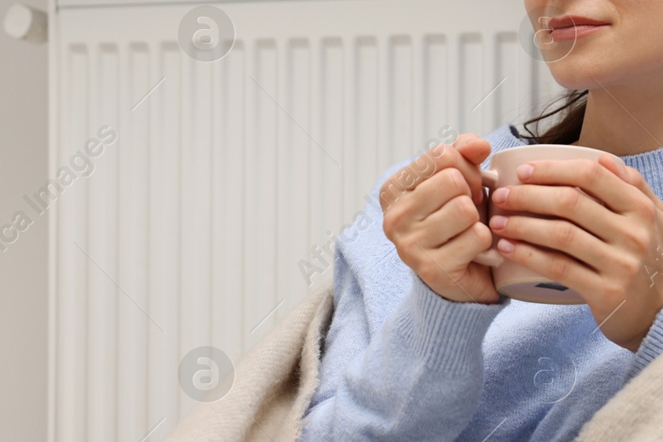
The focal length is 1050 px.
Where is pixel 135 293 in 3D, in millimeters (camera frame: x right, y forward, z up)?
(-237, 1290, -88)

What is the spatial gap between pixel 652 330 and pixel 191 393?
2.20 ft

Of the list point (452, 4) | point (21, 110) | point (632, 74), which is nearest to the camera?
point (632, 74)

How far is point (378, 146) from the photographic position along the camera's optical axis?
3.90 ft

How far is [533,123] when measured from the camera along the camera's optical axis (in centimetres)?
116

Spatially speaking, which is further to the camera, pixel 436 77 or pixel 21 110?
pixel 21 110

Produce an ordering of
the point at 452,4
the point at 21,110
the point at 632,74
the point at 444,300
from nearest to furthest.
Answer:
the point at 444,300 → the point at 632,74 → the point at 452,4 → the point at 21,110

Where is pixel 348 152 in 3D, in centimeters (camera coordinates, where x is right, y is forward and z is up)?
(2, 121, 8)

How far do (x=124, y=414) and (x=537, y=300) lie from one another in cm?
69

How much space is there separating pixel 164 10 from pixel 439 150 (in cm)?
62

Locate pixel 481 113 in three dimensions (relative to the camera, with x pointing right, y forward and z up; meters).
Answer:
(0.17, 1.16, 0.12)

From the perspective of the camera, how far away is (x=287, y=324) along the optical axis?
3.03ft

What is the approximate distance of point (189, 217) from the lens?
4.16ft

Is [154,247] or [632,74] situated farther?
[154,247]

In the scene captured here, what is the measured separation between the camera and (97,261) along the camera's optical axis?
130 cm

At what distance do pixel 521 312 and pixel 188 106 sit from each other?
1.75ft

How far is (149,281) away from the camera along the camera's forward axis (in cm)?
129

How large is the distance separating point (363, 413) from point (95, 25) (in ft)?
2.22

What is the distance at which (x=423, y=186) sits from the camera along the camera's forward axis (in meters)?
0.72

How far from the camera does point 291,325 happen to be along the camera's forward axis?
36.3 inches

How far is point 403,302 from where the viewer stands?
2.62 feet

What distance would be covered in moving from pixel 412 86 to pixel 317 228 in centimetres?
20

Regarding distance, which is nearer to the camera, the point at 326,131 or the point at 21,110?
the point at 326,131
